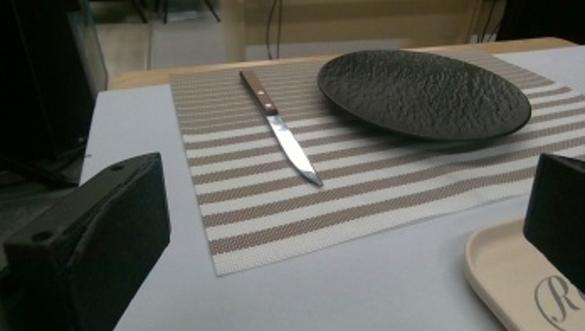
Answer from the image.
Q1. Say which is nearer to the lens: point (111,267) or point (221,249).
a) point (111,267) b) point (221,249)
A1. a

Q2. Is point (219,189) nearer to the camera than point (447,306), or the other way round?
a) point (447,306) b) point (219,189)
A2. a

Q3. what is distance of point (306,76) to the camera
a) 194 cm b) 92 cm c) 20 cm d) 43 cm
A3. d

